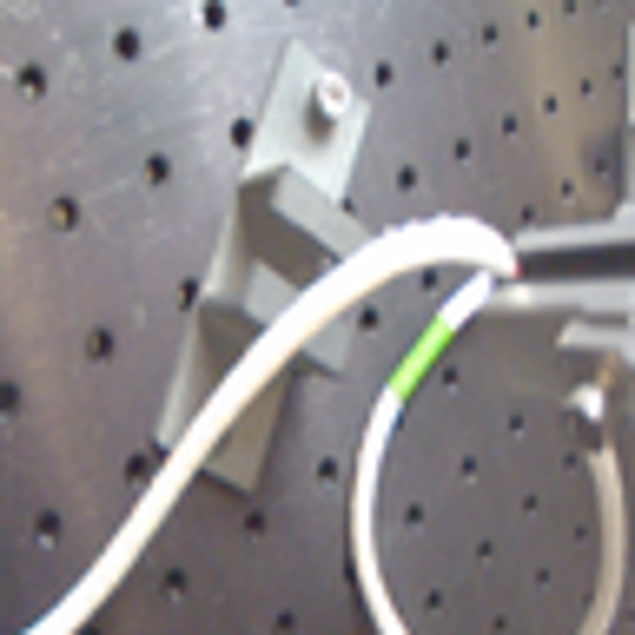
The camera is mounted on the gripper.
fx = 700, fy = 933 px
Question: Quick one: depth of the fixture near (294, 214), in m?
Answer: 0.151 m from the camera.

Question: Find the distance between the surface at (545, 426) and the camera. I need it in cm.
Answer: Approximately 23.9 cm.

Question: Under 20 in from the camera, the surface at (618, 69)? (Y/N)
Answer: Y.

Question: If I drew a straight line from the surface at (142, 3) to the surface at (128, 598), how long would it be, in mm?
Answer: approx 108 mm

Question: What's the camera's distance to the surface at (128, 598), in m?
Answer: Close to 0.160 m.

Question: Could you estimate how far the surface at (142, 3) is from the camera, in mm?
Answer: About 159 mm from the camera.

